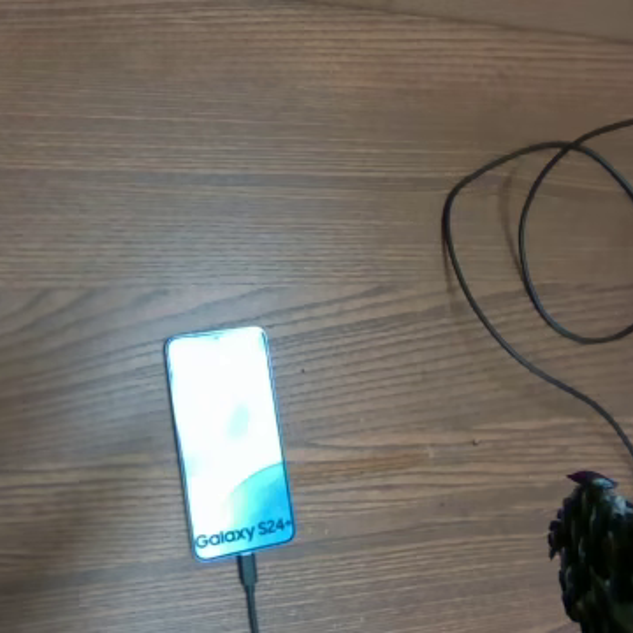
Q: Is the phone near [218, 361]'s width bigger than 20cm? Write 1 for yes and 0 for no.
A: 0
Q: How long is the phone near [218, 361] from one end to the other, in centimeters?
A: Around 16cm.
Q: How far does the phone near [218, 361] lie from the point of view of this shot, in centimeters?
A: Around 42cm.
